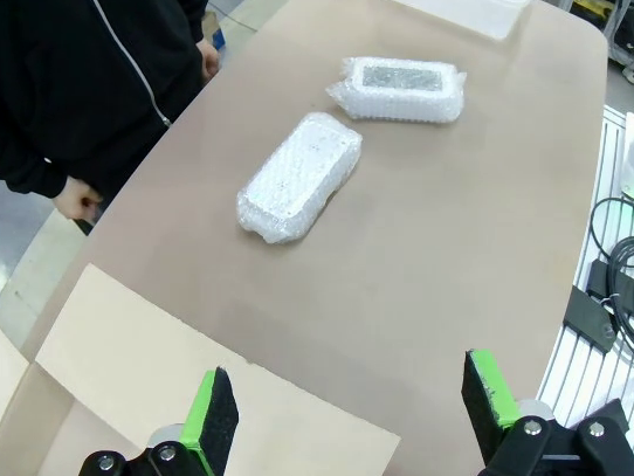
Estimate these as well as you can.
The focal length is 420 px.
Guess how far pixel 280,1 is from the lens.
223.4 cm.

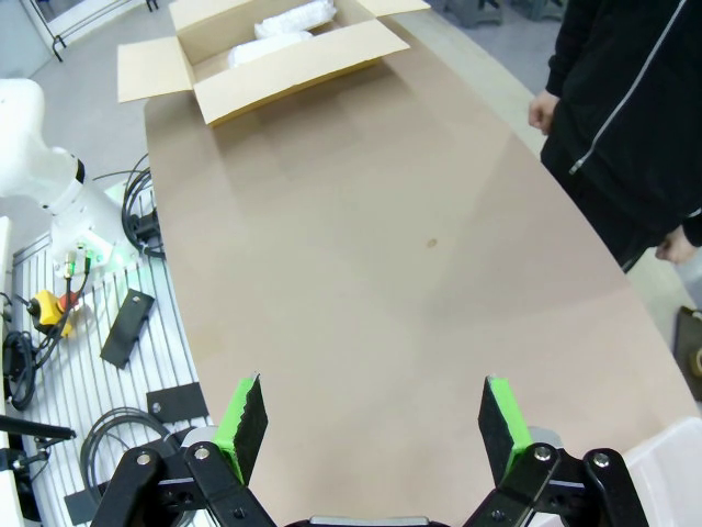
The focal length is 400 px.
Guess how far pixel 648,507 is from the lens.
34.4 cm.

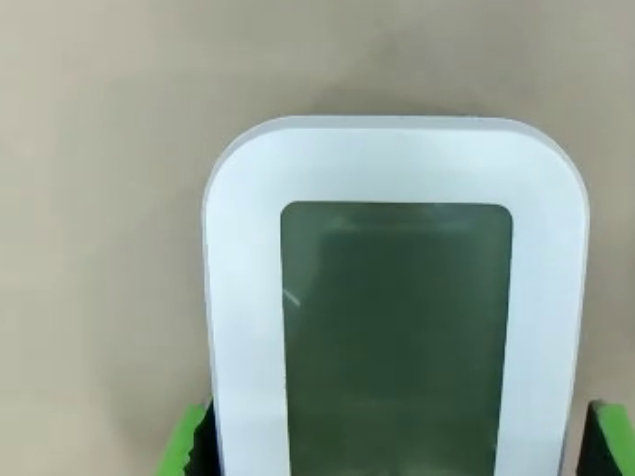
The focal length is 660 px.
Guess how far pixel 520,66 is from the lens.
14.5 cm.

